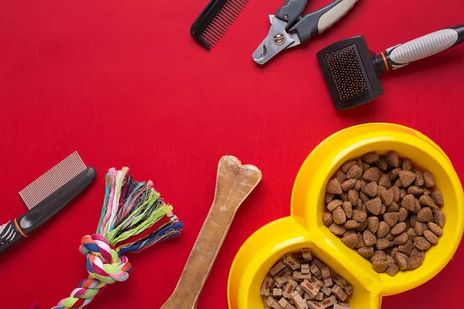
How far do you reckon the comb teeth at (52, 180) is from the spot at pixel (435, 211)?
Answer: Somewhere around 37.2 centimeters.
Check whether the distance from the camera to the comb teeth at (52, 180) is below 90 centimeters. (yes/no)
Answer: yes
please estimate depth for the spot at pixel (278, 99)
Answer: I'd say 70.4 centimeters.
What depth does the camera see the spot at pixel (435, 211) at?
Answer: The spot at pixel (435, 211) sits about 67.1 centimeters away.
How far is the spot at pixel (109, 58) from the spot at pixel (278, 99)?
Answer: Estimated: 17.4 centimeters.
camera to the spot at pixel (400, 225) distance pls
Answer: The spot at pixel (400, 225) sits about 67.2 centimeters away.
